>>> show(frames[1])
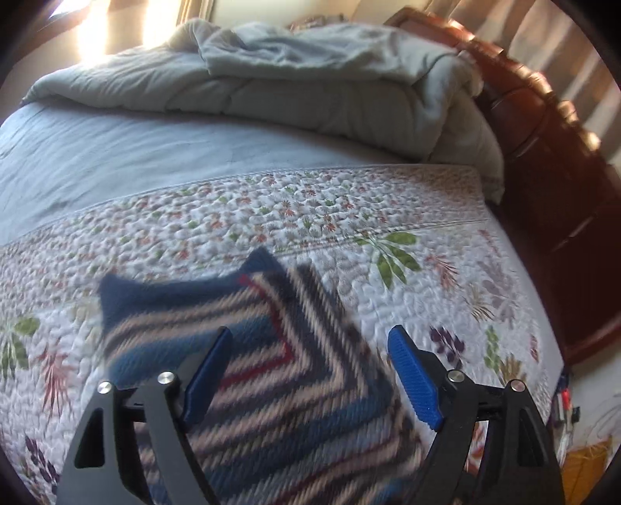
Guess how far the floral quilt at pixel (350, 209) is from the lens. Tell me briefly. About 37 cm.
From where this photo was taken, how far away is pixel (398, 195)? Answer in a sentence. That's 43 cm.
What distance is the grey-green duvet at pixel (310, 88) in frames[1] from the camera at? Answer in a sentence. The grey-green duvet at pixel (310, 88) in frames[1] sits about 39 cm away.
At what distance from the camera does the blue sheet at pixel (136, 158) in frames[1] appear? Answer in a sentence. The depth is 32 cm.
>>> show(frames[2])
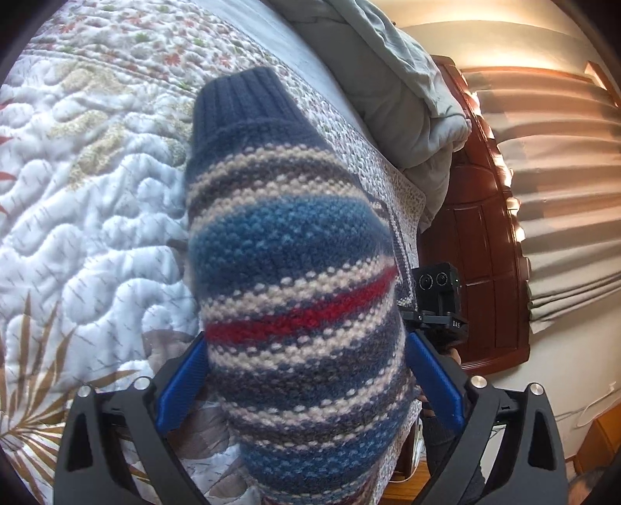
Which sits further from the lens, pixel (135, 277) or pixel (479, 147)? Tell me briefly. pixel (479, 147)
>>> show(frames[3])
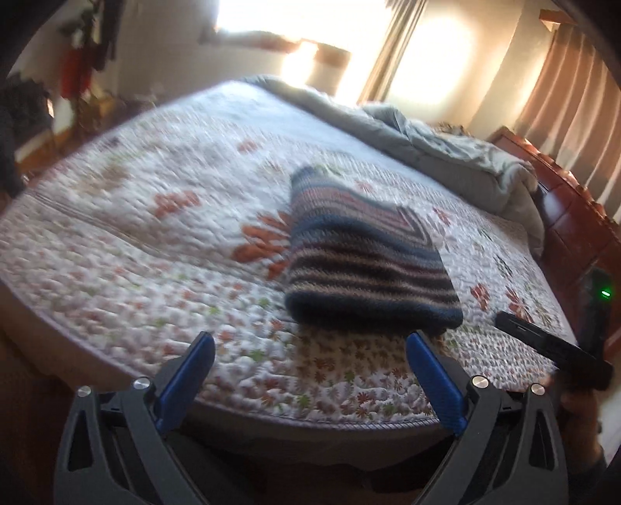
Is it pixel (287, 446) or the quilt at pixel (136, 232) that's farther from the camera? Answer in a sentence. That would be the quilt at pixel (136, 232).
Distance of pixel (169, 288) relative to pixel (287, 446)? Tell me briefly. Roughly 21 cm.
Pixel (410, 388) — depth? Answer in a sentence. It's 25 cm away.
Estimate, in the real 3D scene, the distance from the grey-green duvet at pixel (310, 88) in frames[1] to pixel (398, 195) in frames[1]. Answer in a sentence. I'd say 29 cm.
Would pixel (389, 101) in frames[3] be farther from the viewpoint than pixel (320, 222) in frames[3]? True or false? true
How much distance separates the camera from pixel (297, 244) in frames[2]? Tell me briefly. 7 cm.
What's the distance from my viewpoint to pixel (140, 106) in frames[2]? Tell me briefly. About 9 cm from the camera.
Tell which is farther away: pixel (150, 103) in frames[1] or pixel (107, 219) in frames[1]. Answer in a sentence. Pixel (150, 103) in frames[1] sits farther back.
